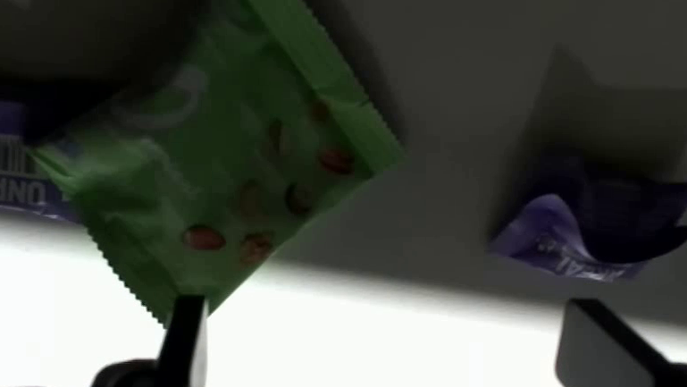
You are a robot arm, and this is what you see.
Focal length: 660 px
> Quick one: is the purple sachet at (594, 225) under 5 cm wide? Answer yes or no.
yes
